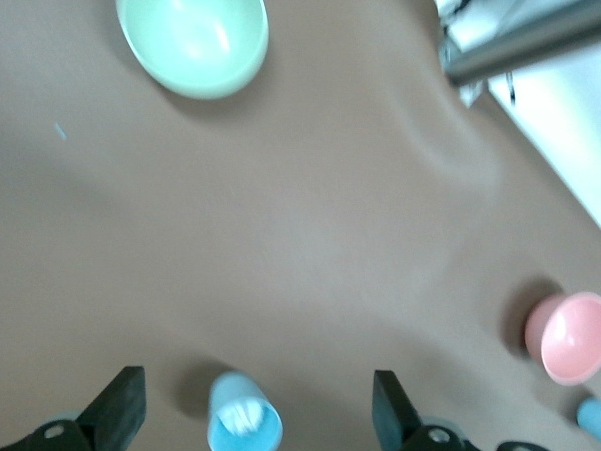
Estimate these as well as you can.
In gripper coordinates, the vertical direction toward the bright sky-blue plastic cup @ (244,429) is down.
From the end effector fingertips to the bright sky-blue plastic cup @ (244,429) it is 0.279 m.
